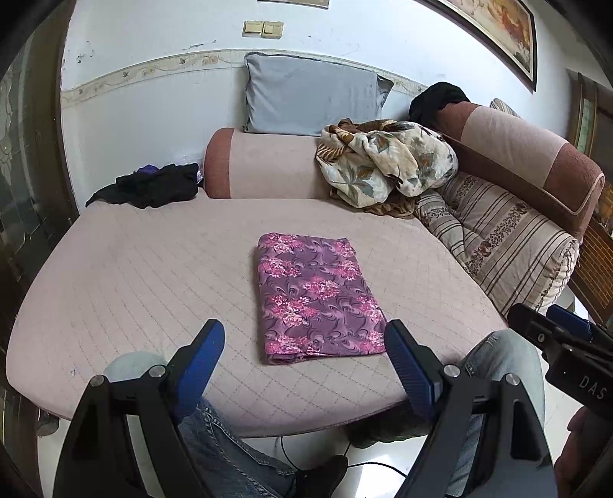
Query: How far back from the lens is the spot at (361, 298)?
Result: 42.0 cm
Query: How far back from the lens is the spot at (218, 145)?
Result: 77.2 cm
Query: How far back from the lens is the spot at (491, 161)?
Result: 58.8 cm
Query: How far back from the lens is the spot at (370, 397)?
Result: 32.5 cm
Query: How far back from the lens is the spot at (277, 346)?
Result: 32.3 cm
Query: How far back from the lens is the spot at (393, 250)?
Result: 63.2 cm
